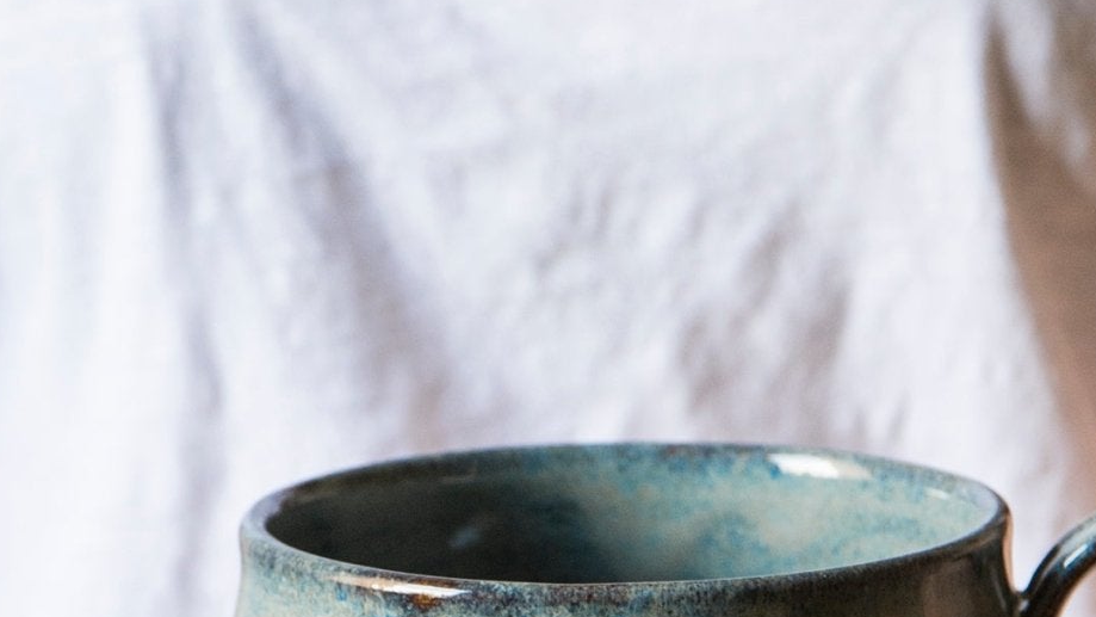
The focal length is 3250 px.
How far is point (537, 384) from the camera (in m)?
0.640
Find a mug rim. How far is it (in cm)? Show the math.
Pixel: (620, 586)
Edges: (240, 528), (1001, 513)
Size in pixels = sqrt((1001 - 240)^2 + (528 - 513)^2) = 761 px
Real size ≈ 10.6 cm
Depth = focal length * real size / size in pixels = 3250 * 10.6 / 761 = 45.3 cm
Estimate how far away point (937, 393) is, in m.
0.643
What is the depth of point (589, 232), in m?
0.629
